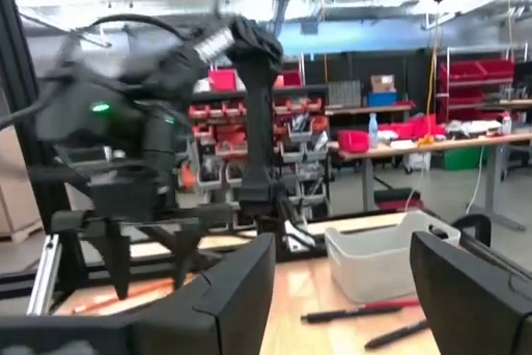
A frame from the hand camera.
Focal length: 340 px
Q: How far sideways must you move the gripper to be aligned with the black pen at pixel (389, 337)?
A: 8.8 centimeters to the right
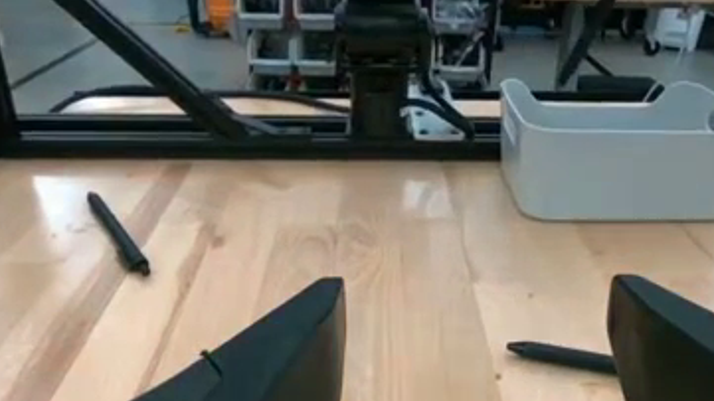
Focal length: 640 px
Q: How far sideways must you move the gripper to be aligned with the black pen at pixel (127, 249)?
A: 21.3 centimeters to the left
